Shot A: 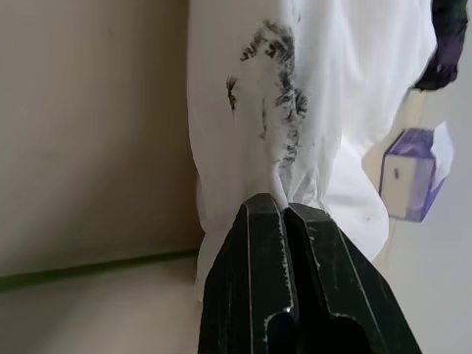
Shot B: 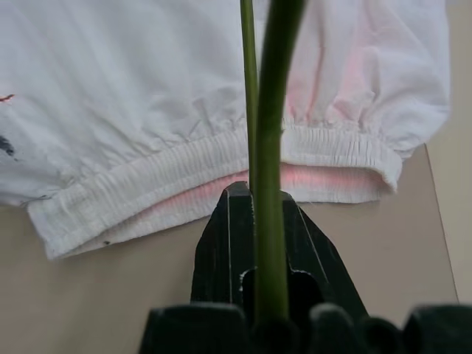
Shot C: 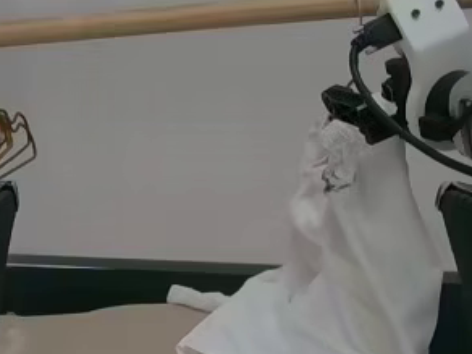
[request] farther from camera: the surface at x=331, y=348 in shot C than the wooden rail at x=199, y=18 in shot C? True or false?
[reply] False
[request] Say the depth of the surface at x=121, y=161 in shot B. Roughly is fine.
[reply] About 0.14 meters
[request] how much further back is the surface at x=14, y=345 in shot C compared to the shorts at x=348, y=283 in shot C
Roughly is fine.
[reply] About 0.09 meters
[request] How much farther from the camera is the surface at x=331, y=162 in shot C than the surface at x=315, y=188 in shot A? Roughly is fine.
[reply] 0.44 meters
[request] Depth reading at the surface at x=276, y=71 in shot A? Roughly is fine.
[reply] About 0.08 meters
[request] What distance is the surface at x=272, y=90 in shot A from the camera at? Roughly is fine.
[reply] About 0.08 meters
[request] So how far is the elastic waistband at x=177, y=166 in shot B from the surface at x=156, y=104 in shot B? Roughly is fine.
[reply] About 0.03 meters
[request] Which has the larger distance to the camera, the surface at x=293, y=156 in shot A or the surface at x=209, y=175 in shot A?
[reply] The surface at x=209, y=175 in shot A
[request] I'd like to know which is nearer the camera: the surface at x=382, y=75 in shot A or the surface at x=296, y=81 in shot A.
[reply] The surface at x=296, y=81 in shot A
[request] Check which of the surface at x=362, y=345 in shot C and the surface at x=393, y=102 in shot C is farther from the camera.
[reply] The surface at x=362, y=345 in shot C
